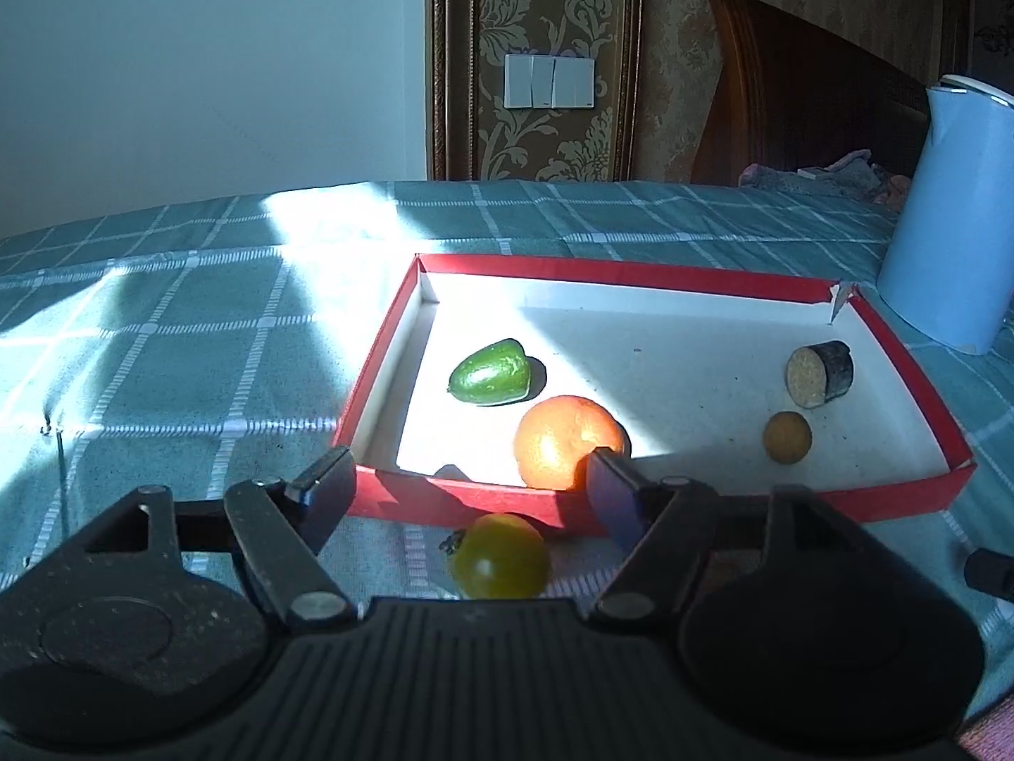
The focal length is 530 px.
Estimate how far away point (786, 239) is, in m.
0.495
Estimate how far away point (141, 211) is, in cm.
52.3
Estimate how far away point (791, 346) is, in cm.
30.6
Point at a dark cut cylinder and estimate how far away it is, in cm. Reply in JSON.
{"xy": [820, 373], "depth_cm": 24.1}
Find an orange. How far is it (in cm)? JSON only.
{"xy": [567, 441], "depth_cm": 20.0}
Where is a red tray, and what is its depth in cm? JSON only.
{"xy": [896, 354], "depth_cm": 25.6}
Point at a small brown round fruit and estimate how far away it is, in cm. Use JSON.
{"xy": [786, 437], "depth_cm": 21.5}
